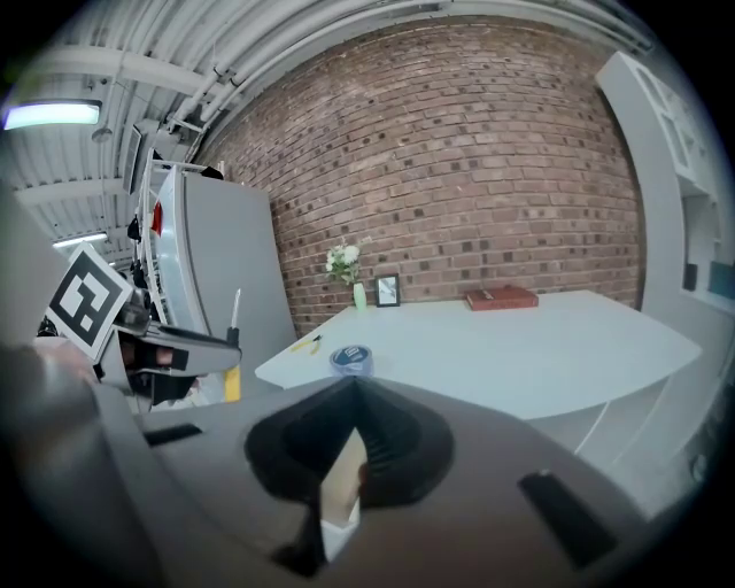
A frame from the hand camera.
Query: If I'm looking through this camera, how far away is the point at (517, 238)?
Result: 56.7 cm
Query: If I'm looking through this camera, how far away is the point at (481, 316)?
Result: 50.7 cm
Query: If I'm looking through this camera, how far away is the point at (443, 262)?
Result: 70.3 cm
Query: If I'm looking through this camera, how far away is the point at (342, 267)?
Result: 76.5 cm
